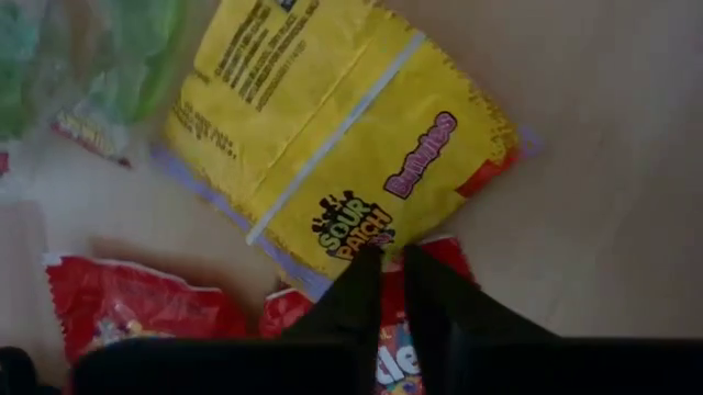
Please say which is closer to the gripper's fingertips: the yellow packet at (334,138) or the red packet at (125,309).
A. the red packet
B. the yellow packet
B
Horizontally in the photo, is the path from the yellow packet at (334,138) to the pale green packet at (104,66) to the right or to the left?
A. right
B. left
B
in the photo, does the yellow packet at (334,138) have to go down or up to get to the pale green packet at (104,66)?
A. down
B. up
B
